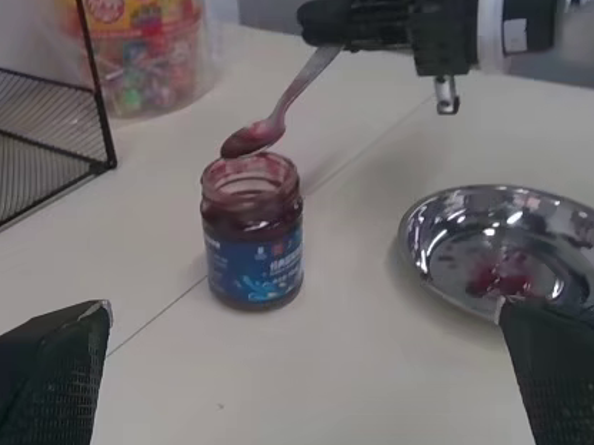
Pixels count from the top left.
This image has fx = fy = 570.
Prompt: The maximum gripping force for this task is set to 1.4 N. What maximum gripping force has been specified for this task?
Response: The maximum gripping force specified for this task is 1.4 N.

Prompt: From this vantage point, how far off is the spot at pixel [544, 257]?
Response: ~36 centimeters

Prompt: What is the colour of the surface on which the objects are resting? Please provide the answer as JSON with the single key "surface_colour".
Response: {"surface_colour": "white"}

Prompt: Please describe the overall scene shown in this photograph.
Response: A black robotic gripper holds a spoon above an open glass jar with a blue label, which stands on a pale tabletop. A shiny metal bowl with a dark red substance inside is to the right. A black mesh object and a clear plastic container with colourful contents are visible at the upper left.

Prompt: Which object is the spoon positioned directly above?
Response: The open glass jar

